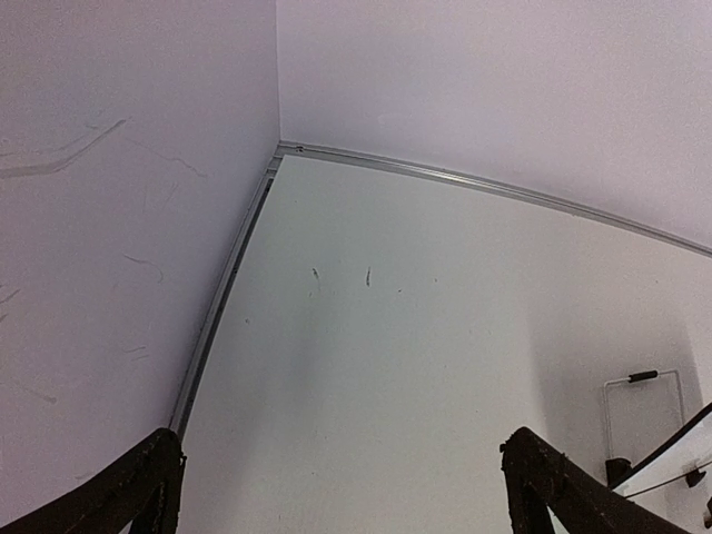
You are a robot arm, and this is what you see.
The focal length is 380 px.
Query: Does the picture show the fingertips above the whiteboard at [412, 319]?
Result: no
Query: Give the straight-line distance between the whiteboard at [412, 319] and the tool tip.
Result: 33.7 centimetres
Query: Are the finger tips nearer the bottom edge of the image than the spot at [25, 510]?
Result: no
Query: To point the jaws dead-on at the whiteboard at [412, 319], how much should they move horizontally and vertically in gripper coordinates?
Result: right: 7.3 centimetres, down: 15.5 centimetres
